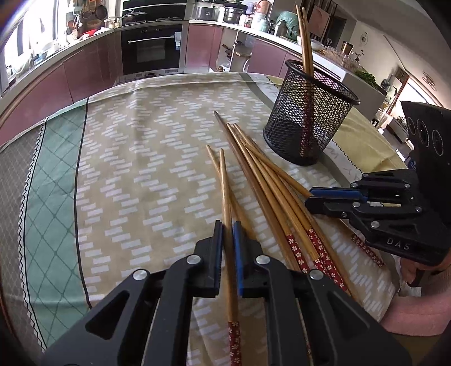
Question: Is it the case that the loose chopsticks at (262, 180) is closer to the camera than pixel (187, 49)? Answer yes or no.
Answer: Yes.

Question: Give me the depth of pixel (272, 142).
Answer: Approx. 19.0cm.

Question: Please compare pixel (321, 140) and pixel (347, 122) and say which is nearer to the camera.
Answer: Pixel (321, 140).

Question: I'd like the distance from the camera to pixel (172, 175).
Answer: Approx. 14.8cm.

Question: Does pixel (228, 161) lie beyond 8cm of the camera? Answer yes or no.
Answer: Yes.

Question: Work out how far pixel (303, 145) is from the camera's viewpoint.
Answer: Approx. 16.8cm.

